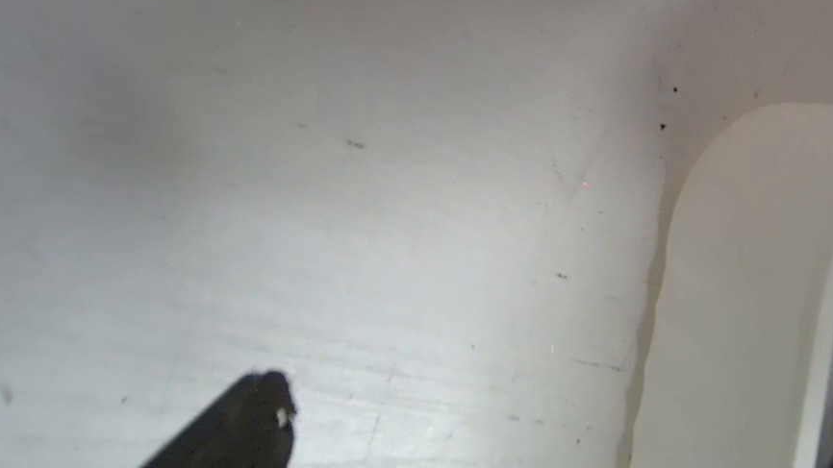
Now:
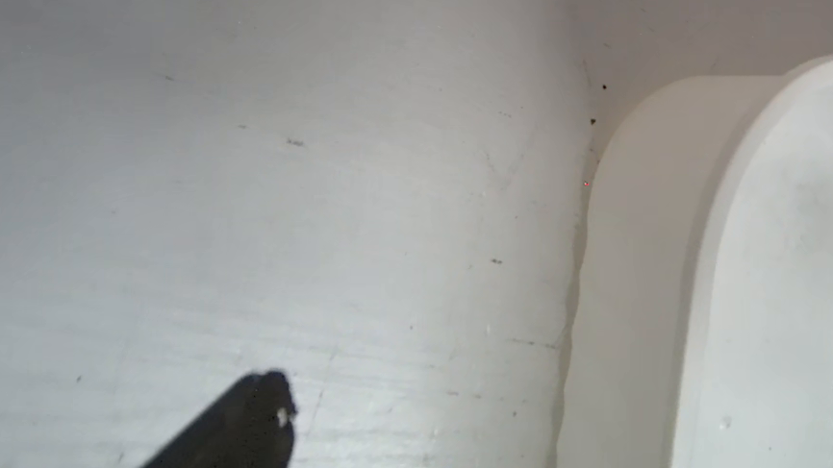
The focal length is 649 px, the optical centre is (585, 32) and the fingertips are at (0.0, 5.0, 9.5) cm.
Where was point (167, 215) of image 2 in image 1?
[218, 221]
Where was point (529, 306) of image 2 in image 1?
[594, 324]
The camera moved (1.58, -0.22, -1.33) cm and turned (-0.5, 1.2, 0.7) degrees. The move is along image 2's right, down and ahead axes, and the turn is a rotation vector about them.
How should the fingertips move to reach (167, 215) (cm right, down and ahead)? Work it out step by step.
Same point in image 1: (218, 221)
Lens distortion: small
Corrected for the turn = (218, 221) rotated by (0.5, -1.2, -0.7) degrees = (203, 222)
Shift in x = 203 − 167 = 36 px
Pixels from centre = 203 − 585 = -382 px
Depth = (focal length × move right − pixels from centre × move ahead) / shift = (649 × 1.58 − (-382) × (-1.33)) / 36 = (1025.42 − 508.06) / 36 = 517.36 / 36 = 14.4 cm
Right of the camera ≈ -9.2 cm
Down from the camera ≈ 3.8 cm
Offset = (right, down, depth) − fingertips = (-9.2, 3.8, 14.4) − (0.0, 5.0, 9.5) = (-9.2, -1.2, 4.9) cm
Between the fingers? no
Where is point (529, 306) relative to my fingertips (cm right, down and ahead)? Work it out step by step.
Same point in image 1: (594, 324)
Lens distortion: small
Corrected for the turn = (594, 324) rotated by (0.5, -1.2, -0.7) degrees = (584, 317)
Shift in x = 584 − 529 = 55 px
Pixels from centre = 584 − 585 = -1 px
Depth = (focal length × move right − pixels from centre × move ahead) / shift = (649 × 1.58 − (-1) × (-1.33)) / 55 = (1025.42 − 1.33) / 55 = 1024.09 / 55 = 18.6 cm
Right of the camera ≈ -1.6 cm
Down from the camera ≈ 7.4 cm
Offset = (right, down, depth) − fingertips = (-1.6, 7.4, 18.6) − (0.0, 5.0, 9.5) = (-1.6, 2.4, 9.1) cm
Between the fingers? no
